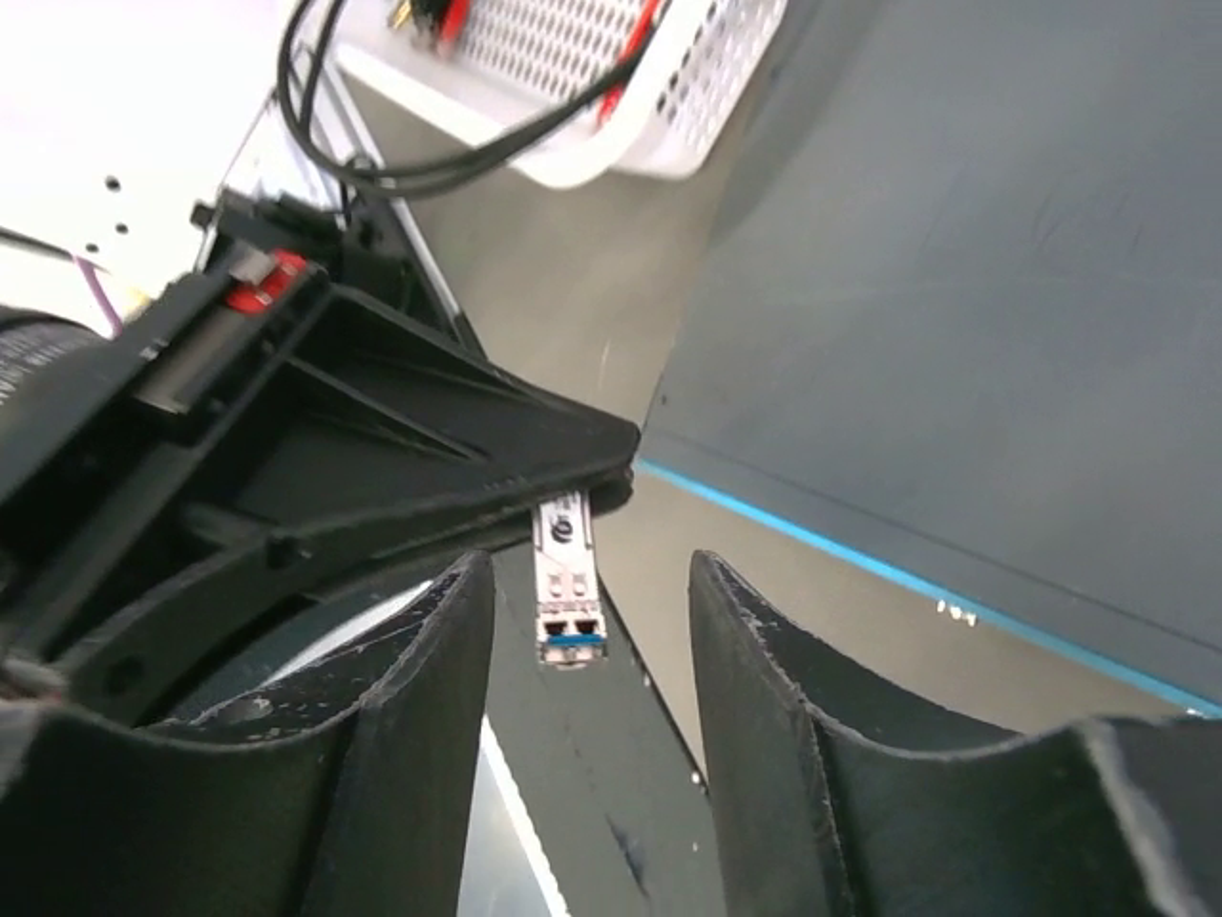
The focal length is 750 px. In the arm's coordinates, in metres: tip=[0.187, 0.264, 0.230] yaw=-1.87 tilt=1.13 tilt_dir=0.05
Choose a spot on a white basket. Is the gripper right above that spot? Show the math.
White basket: at (527, 52)
Where the gripper would land: (862, 570)
Error right in the image ≈ -0.210 m
Error up in the image ≈ 0.334 m
Image right, in the arm's axes = (cos(yaw), sin(yaw)) = (cos(-1.87), sin(-1.87)) = (-0.295, -0.956)
Image up, in the arm's axes = (-sin(yaw), cos(yaw)) = (0.956, -0.295)
Move = error right × image right + error up × image up = -0.210 × (-0.295, -0.956) + 0.334 × (0.956, -0.295) = (0.381, 0.102) m
New position = tip + move = (0.187, 0.264) + (0.381, 0.102) = (0.568, 0.366) m
Distance to move = √(0.381² + 0.102²) = 0.394 m
Lined up (within 0.02 m)? 0.394 ≥ 0.02, so no
